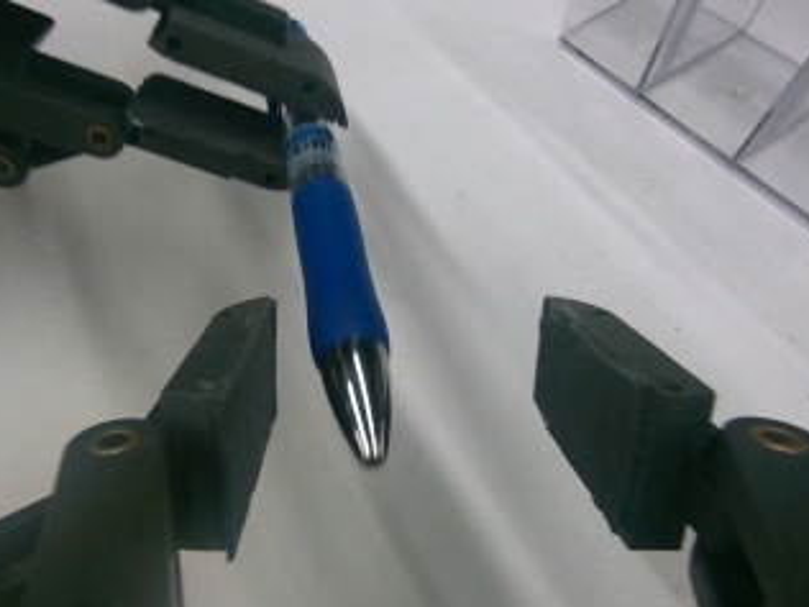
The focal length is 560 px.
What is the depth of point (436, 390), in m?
0.16
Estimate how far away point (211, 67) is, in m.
0.11
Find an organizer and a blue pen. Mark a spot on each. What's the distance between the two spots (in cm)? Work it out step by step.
Organizer: at (766, 75), depth ≈ 20.3 cm
Blue pen: at (349, 331), depth ≈ 9.6 cm
Gap in the image plane ≈ 17.6 cm
Depth gap = 20.3 - 9.6 = 10.7 cm
Distance = sqrt(gap in the image plane^2 + depth gap^2) = sqrt(17.6^2 + 10.7^2) = 20.6 cm
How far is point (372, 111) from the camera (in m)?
0.21
